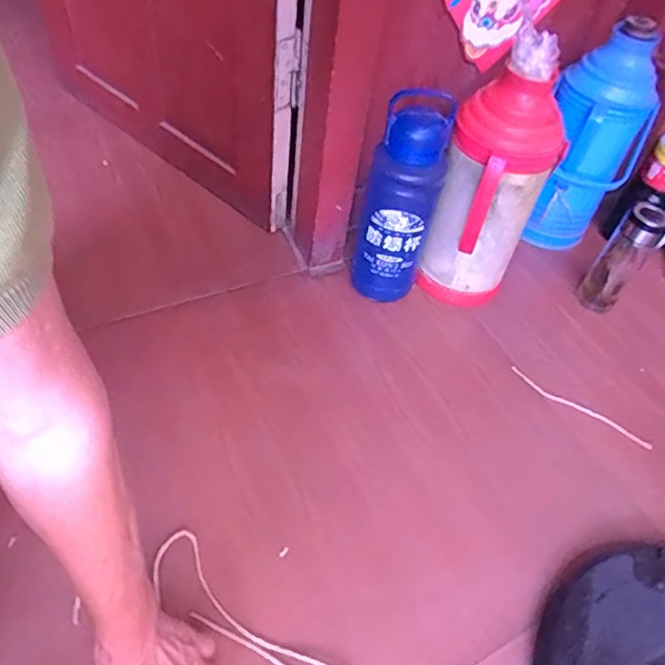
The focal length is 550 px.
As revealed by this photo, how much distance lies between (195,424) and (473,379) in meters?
0.405

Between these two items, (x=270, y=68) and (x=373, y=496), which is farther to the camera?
(x=270, y=68)

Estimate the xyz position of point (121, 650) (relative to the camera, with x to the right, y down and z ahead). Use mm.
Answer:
(-156, 235, 414)

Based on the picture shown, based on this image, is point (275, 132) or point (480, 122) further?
point (275, 132)

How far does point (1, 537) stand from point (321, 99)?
63.1 cm

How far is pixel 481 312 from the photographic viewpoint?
0.874 m

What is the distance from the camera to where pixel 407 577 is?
609mm

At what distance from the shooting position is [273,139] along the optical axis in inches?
32.57

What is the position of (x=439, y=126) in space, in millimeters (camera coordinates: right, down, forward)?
(133, -255, 671)

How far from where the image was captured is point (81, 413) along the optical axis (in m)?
0.311

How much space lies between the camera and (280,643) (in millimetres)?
568

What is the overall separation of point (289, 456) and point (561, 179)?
0.613 metres

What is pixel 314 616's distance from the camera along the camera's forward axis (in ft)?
1.921

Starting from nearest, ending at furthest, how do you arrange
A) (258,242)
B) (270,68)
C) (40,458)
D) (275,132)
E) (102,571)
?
(40,458) → (102,571) → (270,68) → (275,132) → (258,242)

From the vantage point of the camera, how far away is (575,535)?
0.649 metres

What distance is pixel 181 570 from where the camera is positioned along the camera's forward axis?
60.3 cm

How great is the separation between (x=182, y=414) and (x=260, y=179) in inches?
15.92

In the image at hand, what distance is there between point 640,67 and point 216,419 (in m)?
0.739

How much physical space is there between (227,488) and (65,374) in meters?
0.407

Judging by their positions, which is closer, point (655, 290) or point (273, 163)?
point (273, 163)

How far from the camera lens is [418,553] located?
24.68 inches

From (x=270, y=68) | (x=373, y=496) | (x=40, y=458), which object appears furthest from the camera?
(x=270, y=68)

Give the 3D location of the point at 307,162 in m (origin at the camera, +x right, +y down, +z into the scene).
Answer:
(-0.036, -0.248, 0.796)
